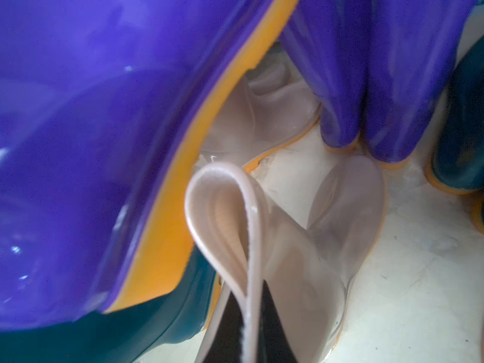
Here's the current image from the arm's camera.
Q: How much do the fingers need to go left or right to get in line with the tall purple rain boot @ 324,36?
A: Right: 5.5 cm
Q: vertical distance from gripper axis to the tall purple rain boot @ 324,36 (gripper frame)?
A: Up: 10.7 cm
